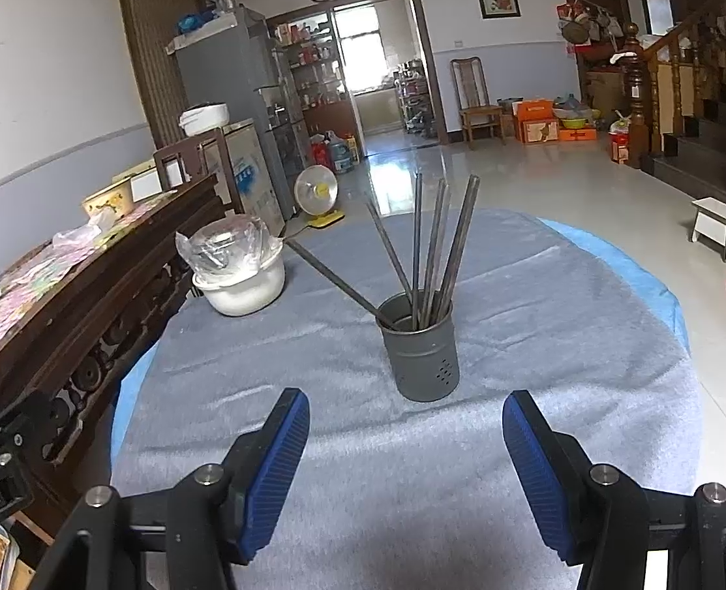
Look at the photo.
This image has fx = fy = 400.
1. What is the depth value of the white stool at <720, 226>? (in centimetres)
around 129.7 centimetres
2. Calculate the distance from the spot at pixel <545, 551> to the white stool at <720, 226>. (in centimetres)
around 191.9 centimetres
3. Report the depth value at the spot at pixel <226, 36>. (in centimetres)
around 246.0 centimetres
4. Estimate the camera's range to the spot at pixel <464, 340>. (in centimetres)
around 50.5 centimetres
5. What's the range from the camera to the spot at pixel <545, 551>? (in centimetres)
around 24.6 centimetres
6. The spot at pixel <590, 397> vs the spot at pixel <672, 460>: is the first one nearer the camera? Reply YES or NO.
NO
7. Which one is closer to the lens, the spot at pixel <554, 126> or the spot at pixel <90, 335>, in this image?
the spot at pixel <90, 335>
